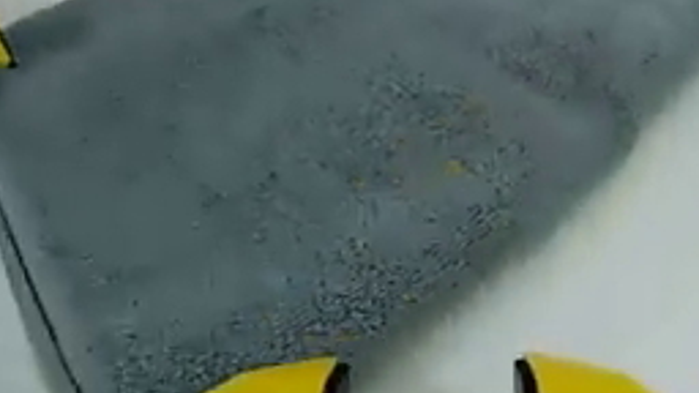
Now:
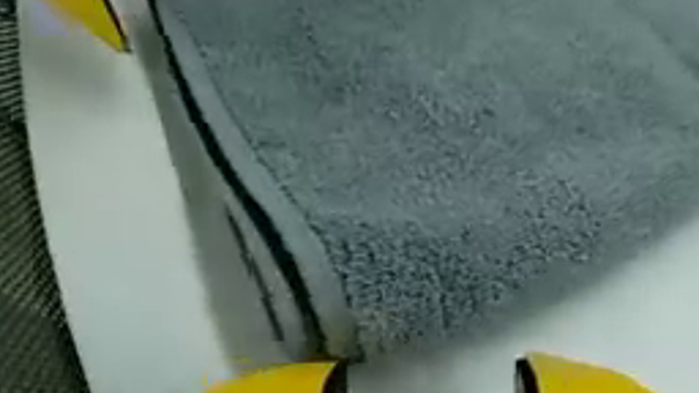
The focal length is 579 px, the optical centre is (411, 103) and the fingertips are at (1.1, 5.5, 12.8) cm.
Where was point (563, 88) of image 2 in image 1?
[360, 132]
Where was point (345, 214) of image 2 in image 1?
[118, 324]
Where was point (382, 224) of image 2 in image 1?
[151, 330]
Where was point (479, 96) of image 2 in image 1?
[265, 160]
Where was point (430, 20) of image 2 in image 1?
[214, 89]
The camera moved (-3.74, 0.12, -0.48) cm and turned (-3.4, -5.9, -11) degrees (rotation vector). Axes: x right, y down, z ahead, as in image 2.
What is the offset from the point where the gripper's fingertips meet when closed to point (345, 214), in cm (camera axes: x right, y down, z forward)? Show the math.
Same point in image 1: (118, 324)
Lens distortion: too large to triangulate
Estimated depth ≈ 14.0 cm
Right of the camera = (x - centre x) × depth / focal length = (345 - 411) × 14.0 / 579 = -1.6 cm
Down from the camera = (y - centre y) × depth / focal length = (214 - 103) × 14.0 / 579 = 2.7 cm
Offset = (right, down, depth) - fingertips = (-1.6, 2.7, 14.0) - (1.1, 5.5, 12.8) = (-2.7, -2.8, 1.2) cm
Between the fingers? no
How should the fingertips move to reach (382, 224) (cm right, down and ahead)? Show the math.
Same point in image 1: (151, 330)
Lens distortion: too large to triangulate
Estimated depth ≈ 13.9 cm
Right of the camera = (x - centre x) × depth / focal length = (382 - 411) × 13.9 / 579 = -0.7 cm
Down from the camera = (y - centre y) × depth / focal length = (224 - 103) × 13.9 / 579 = 2.9 cm
Offset = (right, down, depth) - fingertips = (-0.7, 2.9, 13.9) - (1.1, 5.5, 12.8) = (-1.8, -2.6, 1.1) cm
Between the fingers? no
